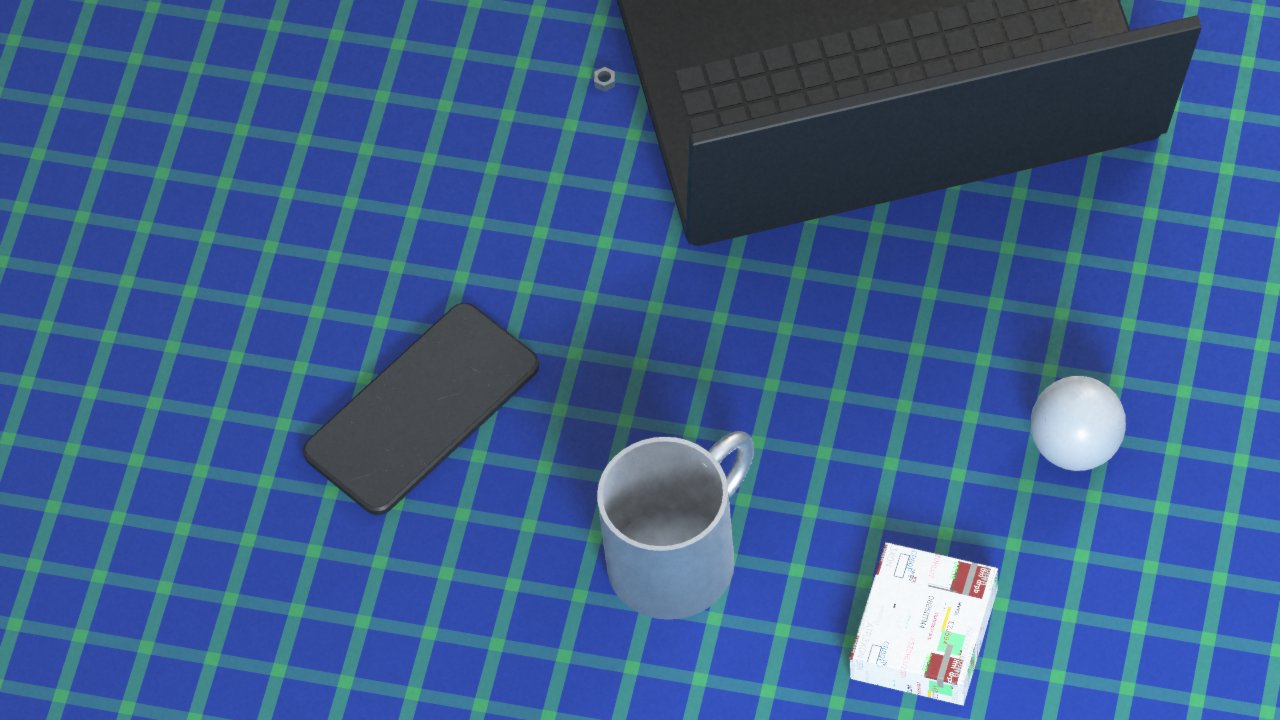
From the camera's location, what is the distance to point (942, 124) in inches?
111.85

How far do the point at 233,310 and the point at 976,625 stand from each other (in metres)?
0.517

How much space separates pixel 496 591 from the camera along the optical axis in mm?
2835

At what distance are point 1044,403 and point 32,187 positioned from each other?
665mm

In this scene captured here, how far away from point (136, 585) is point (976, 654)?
19.91 inches

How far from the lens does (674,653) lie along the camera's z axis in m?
2.806

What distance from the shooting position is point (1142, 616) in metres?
2.800

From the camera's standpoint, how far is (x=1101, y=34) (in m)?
3.004

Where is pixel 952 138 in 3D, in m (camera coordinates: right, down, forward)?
(0.189, -0.134, 2.872)

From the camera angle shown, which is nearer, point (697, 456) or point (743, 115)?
point (697, 456)

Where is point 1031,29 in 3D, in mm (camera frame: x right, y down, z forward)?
(248, -209, 3008)

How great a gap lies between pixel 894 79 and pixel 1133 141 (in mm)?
156

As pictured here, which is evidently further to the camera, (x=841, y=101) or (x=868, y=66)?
(x=868, y=66)

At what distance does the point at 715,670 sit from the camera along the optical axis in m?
2.799

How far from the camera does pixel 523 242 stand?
2.963 m

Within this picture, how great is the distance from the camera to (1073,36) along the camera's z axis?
300.3 cm
